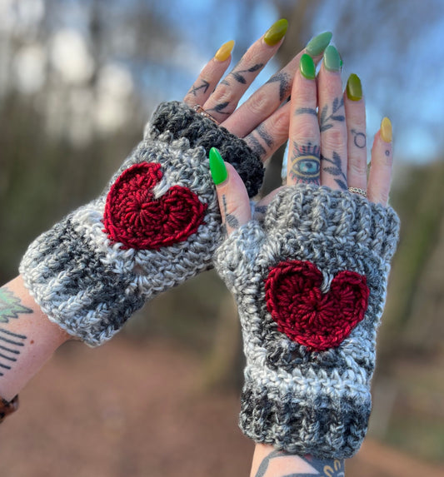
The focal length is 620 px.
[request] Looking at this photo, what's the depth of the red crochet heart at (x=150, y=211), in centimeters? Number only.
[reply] 41.7
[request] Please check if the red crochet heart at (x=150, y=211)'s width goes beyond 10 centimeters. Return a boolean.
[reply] false
